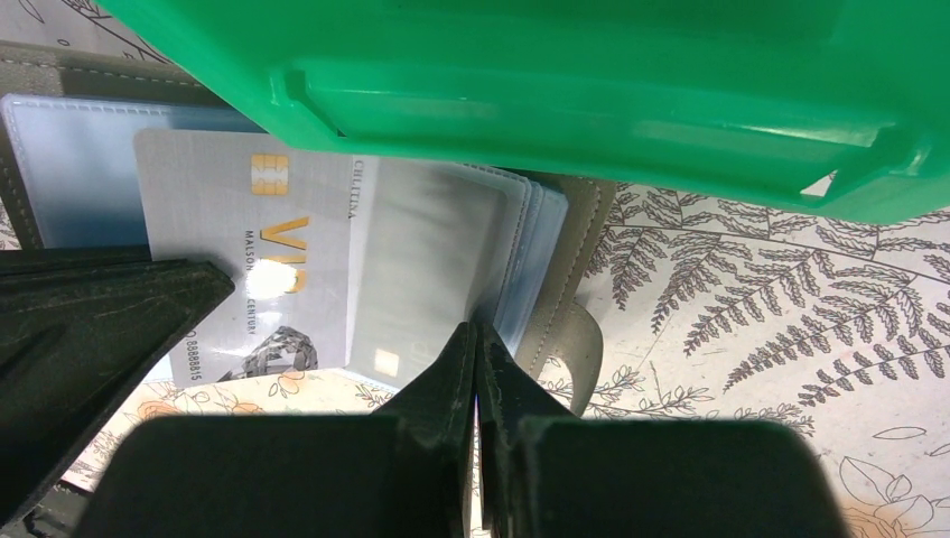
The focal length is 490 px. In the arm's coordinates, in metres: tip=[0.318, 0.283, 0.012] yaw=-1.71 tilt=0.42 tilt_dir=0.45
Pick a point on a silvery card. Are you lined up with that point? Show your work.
Silvery card: pixel (245, 198)
Where the gripper would land: (484, 316)
Error right in the image ≈ -0.055 m
Error up in the image ≈ 0.047 m
Image right, in the arm's axes = (cos(yaw), sin(yaw)) = (cos(-1.71), sin(-1.71)) = (-0.139, -0.990)
Image up, in the arm's axes = (-sin(yaw), cos(yaw)) = (0.990, -0.139)
Move = error right × image right + error up × image up = -0.055 × (-0.139, -0.990) + 0.047 × (0.990, -0.139) = (0.054, 0.048) m
Goal = tip + move = (0.318, 0.283) + (0.054, 0.048) = (0.372, 0.331) m
Length of the move = √(0.054² + 0.048²) = 0.072 m
Lined up (within 0.02 m)? 0.072 ≥ 0.02, so no
